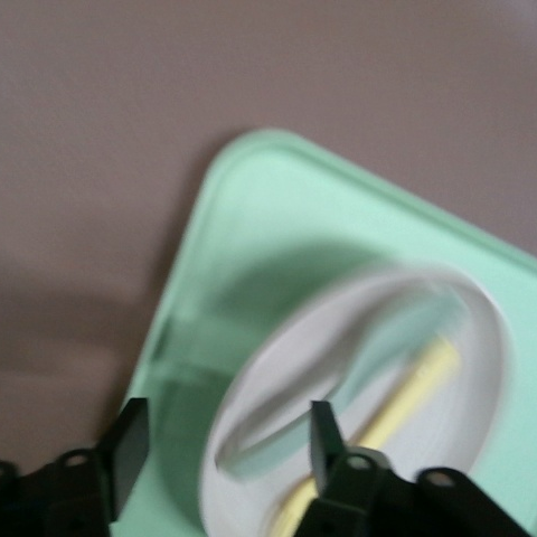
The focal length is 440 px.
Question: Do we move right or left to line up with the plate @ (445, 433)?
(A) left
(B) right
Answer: B

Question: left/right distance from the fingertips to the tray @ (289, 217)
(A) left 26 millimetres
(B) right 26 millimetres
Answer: B

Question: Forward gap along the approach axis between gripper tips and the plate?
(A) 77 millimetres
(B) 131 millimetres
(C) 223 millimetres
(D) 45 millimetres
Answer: A

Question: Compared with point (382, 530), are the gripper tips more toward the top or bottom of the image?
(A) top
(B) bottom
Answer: A

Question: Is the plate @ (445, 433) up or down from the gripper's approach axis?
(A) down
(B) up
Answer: A

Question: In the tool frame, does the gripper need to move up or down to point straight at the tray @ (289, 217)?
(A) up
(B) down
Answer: A

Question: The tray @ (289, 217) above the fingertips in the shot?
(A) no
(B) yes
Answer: B

